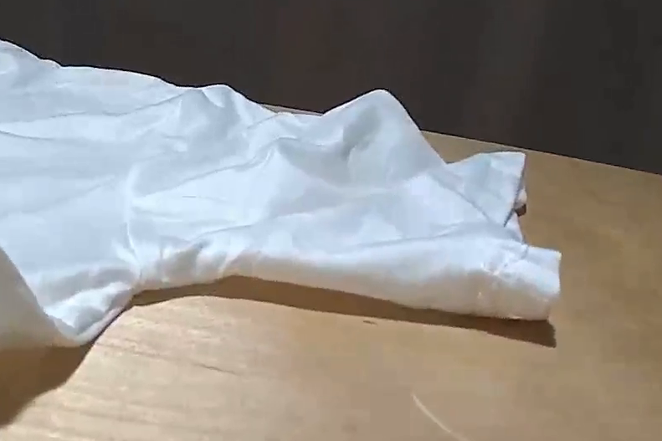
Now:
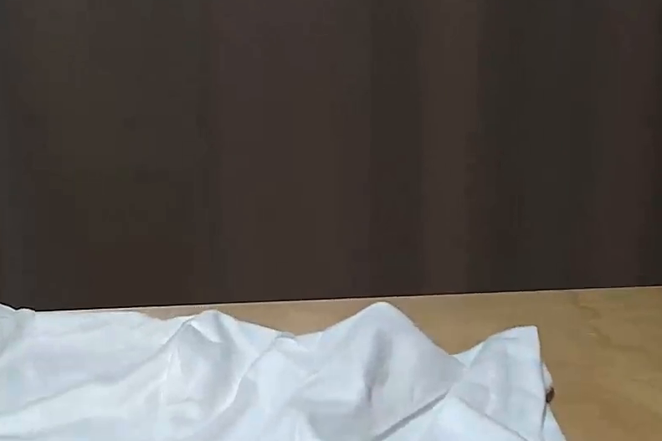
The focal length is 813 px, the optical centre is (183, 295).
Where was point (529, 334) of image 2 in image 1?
[515, 157]
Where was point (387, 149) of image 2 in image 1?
[442, 53]
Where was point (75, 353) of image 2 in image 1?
[86, 96]
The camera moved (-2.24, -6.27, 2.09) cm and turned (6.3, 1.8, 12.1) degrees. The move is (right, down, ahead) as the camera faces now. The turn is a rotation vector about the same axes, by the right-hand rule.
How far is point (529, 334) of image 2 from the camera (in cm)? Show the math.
Same point in image 1: (515, 157)
Lens distortion: too large to triangulate
Estimated depth: about 32.0 cm
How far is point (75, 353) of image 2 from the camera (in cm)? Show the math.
Same point in image 1: (86, 96)
Lens distortion: small
Corrected for the turn = (86, 96) rotated by (-6.3, -1.8, -12.1) degrees = (32, 214)
Shift in y = 214 - 353 = -139 px
Pixels from centre = 214 - 295 = -81 px
Depth = (focal length * move down - pixels from centre * move ahead) / shift = (813 * (-6.27) - (-81) * 2.09) / (-139) = (-5097.51 - (-169.29)) / (-139) = -4928.22 / (-139) = 35.5 cm
